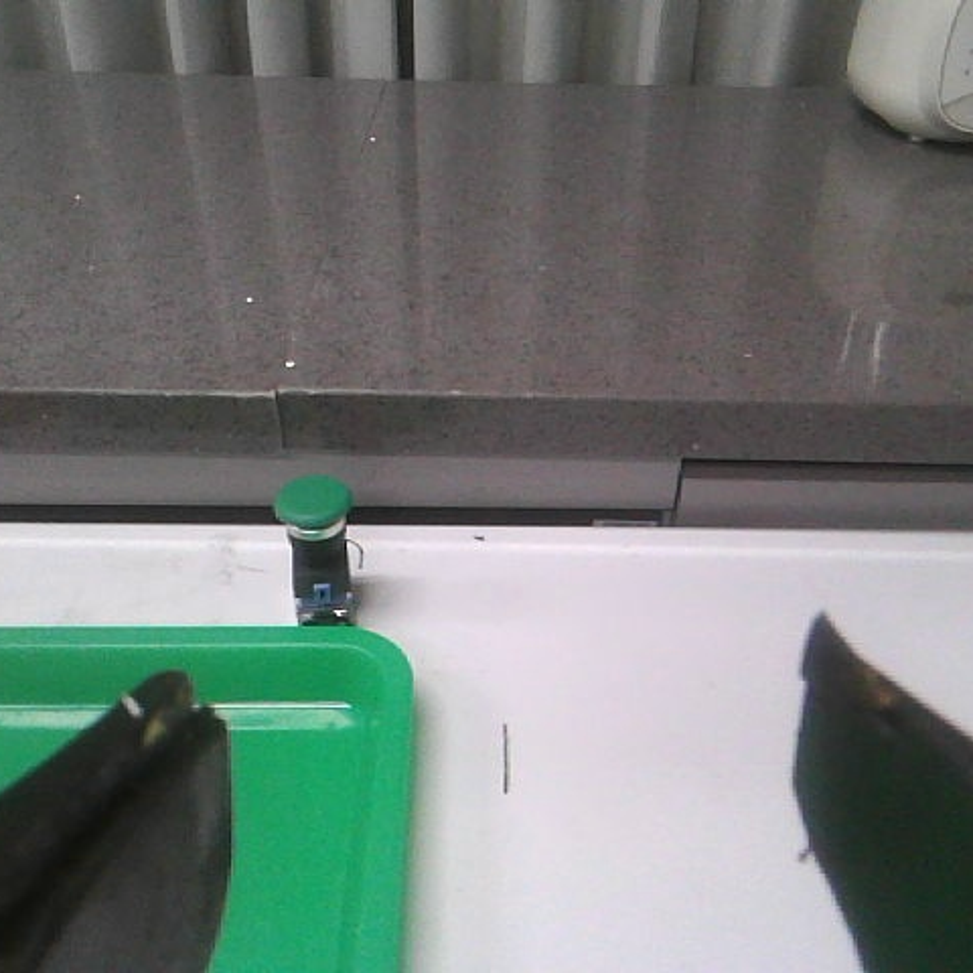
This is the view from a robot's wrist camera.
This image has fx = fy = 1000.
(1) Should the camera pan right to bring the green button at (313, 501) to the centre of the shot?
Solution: no
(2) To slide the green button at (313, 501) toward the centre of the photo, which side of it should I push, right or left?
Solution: left
